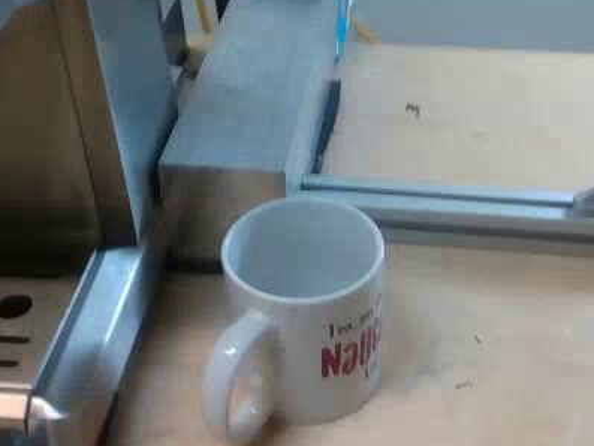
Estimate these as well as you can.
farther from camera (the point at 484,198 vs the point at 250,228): The point at 484,198.
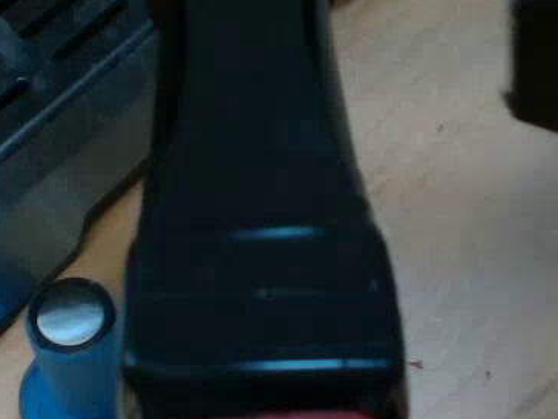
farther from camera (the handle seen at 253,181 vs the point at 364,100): The point at 364,100.
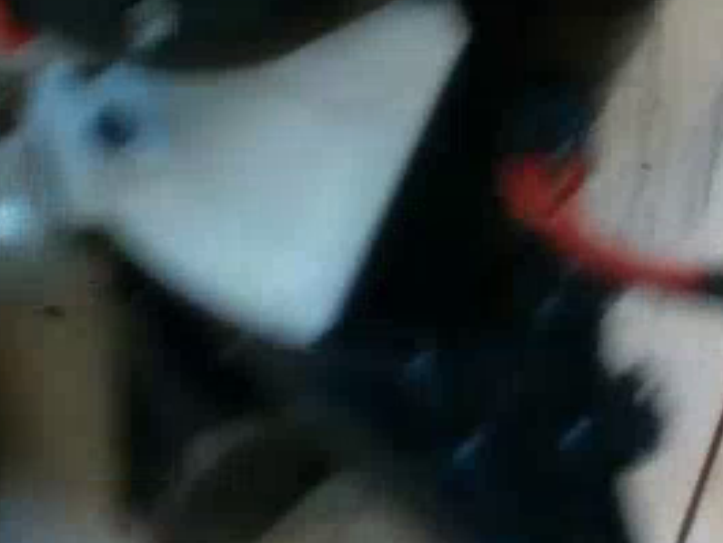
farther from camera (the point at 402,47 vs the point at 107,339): The point at 107,339.
